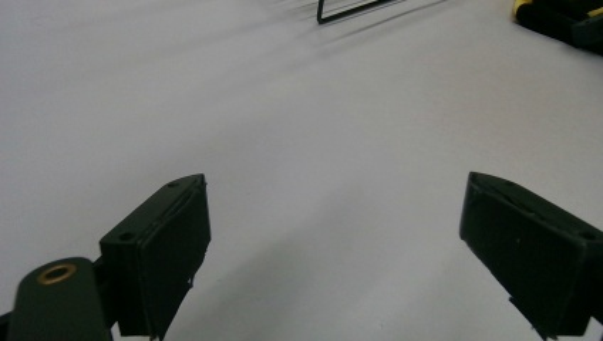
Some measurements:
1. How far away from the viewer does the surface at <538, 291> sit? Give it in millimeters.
About 68 mm
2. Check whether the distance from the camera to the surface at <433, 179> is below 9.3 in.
Yes
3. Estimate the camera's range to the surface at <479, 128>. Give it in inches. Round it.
About 8 in
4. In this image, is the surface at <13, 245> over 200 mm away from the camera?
No
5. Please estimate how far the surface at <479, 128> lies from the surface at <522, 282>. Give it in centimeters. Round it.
About 17 cm
